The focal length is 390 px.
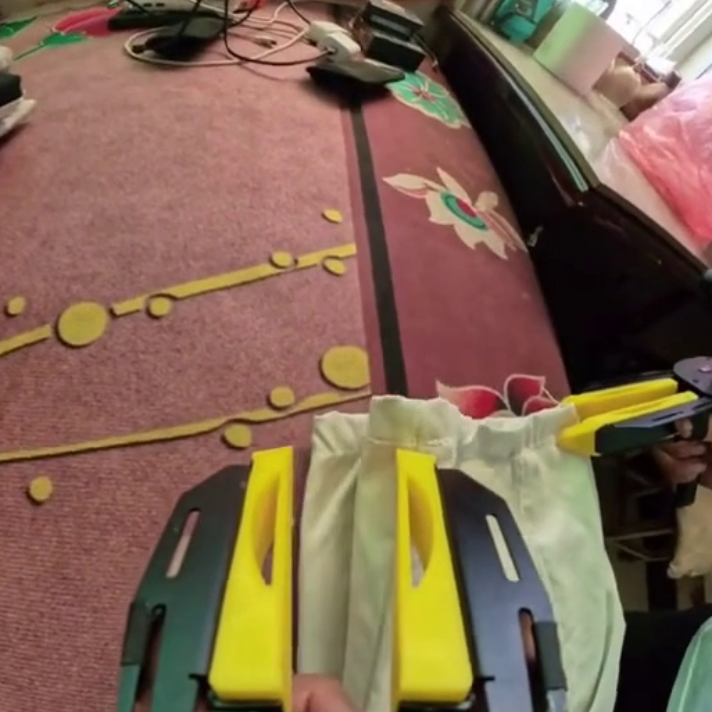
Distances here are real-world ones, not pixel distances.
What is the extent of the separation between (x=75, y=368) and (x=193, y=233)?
0.114m

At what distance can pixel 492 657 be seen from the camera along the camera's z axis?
54mm

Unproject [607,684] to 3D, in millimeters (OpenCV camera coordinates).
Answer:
(181, 213, 170)

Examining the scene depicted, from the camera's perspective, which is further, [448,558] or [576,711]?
[576,711]

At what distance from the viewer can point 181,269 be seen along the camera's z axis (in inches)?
9.00

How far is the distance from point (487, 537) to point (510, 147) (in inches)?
18.81

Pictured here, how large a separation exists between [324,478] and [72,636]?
0.148 metres

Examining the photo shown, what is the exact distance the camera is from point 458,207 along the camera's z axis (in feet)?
1.198

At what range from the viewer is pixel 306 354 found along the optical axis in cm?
22.7

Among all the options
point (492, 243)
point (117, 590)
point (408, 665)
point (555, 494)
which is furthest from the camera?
point (492, 243)

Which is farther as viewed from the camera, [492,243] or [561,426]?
[492,243]

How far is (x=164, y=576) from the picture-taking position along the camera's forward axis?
6.8 centimetres

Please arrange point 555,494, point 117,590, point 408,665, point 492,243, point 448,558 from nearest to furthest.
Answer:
point 408,665 → point 448,558 → point 117,590 → point 555,494 → point 492,243

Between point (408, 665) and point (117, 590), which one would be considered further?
point (117, 590)

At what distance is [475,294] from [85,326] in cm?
27.2

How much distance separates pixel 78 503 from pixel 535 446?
0.266 m

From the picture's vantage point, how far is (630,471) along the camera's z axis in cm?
118.5

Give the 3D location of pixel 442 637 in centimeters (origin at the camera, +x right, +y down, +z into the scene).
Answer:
(1.7, 5.1, 5.8)

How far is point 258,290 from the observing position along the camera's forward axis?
0.784ft

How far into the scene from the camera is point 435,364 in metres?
0.257

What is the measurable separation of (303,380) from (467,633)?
17.2cm

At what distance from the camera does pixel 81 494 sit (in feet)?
0.499

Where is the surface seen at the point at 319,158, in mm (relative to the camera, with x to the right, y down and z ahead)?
(-30, -172, 325)
